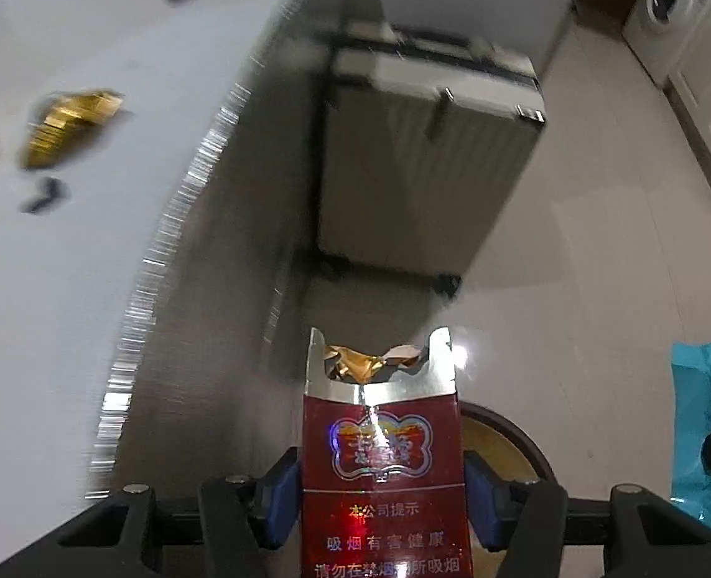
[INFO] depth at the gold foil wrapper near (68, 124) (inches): 9
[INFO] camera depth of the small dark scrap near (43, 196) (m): 0.23
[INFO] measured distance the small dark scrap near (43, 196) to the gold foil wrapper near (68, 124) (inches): 2
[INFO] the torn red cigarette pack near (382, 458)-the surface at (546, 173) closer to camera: torn red cigarette pack near (382, 458)
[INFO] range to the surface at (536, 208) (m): 1.27
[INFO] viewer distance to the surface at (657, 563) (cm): 5
